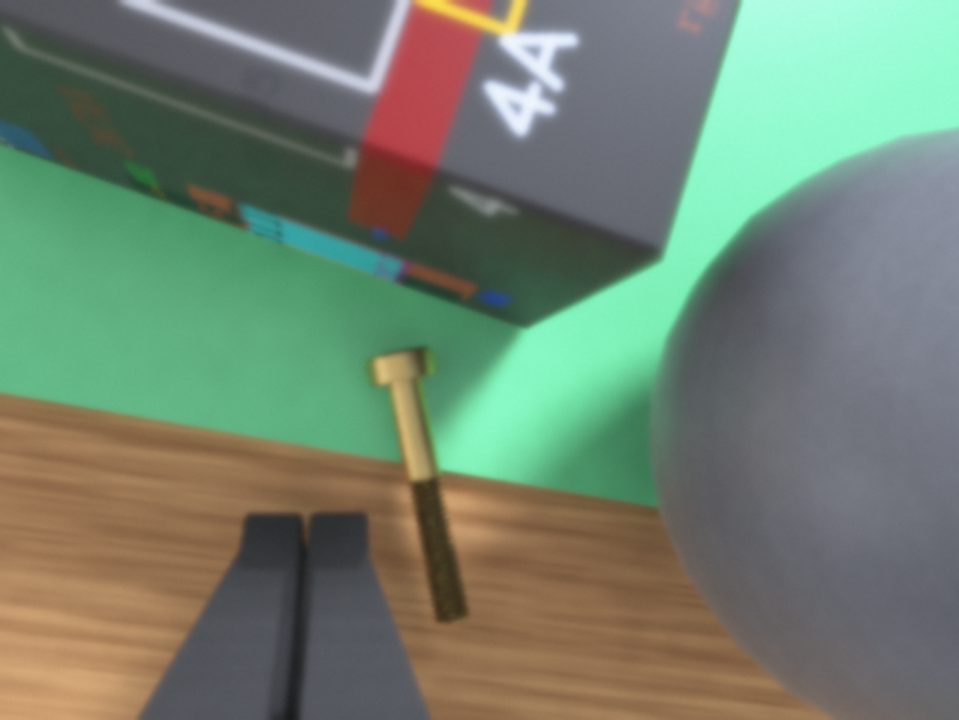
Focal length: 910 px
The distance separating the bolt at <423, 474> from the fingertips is 1.8 cm.
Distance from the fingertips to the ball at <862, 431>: 6.8 cm.
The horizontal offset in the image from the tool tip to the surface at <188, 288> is 1.7 cm to the left.
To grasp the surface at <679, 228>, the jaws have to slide right.
